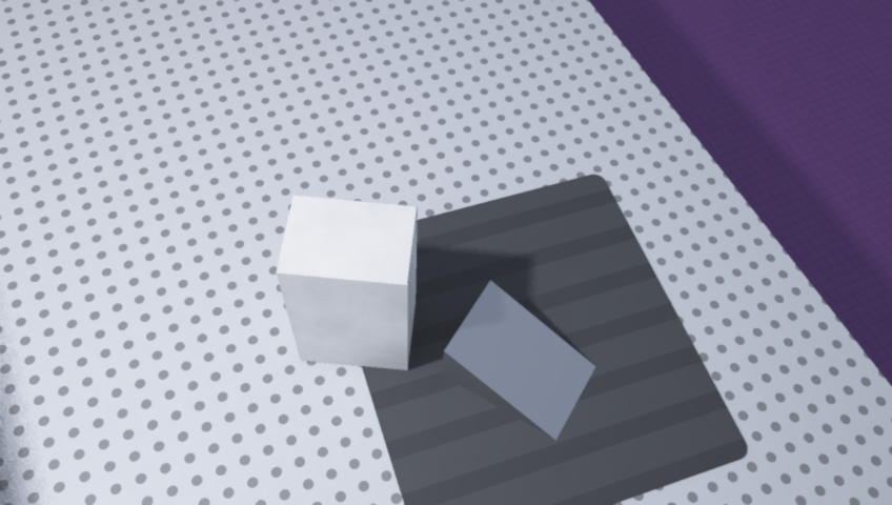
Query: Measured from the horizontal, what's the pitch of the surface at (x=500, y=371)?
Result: 24°
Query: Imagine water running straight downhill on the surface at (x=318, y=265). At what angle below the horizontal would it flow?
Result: 0°
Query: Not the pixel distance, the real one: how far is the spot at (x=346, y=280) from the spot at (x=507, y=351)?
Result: 19.0 cm
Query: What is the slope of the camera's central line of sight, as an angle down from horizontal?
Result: 59°
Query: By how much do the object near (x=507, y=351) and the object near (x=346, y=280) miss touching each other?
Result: 3.2 cm
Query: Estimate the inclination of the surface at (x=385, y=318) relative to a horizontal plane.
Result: 90°
